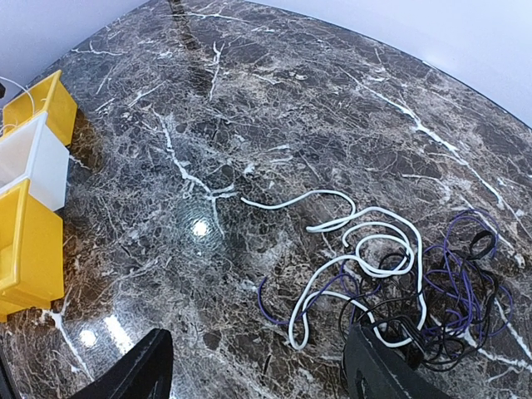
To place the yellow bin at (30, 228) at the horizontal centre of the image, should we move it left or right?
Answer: Right
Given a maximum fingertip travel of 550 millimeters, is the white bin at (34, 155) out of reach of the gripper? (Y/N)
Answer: N
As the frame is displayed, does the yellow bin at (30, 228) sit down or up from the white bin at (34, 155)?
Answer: Down
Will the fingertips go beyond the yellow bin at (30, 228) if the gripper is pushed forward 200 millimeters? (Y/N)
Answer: Y
